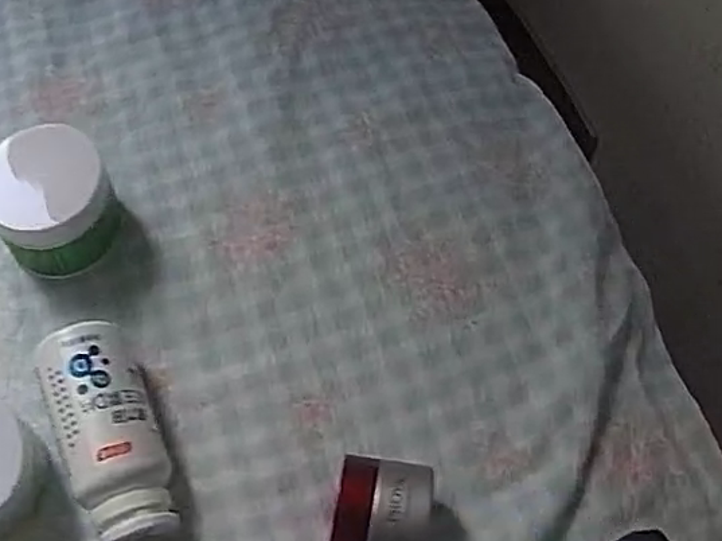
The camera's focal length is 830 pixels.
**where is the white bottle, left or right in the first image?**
left

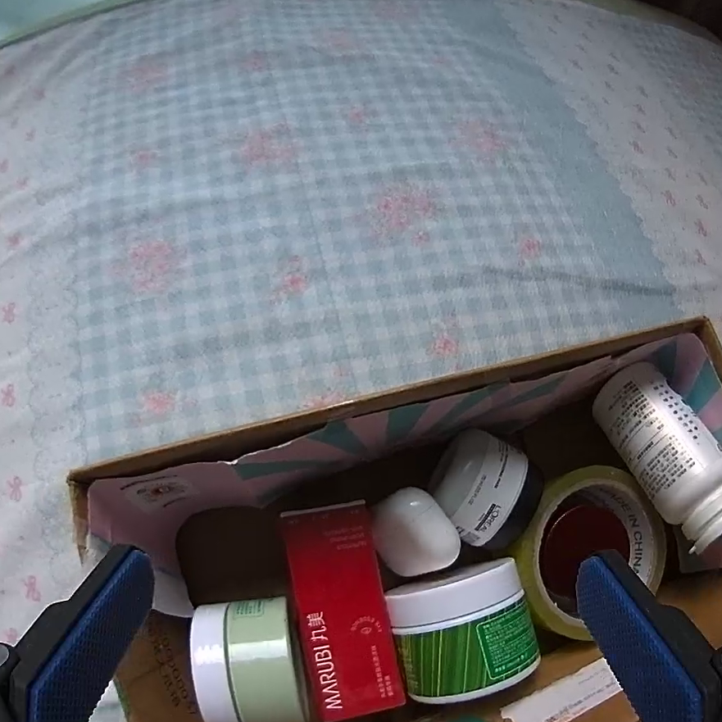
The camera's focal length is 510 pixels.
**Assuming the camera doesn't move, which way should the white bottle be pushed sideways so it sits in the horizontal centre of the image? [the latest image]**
left

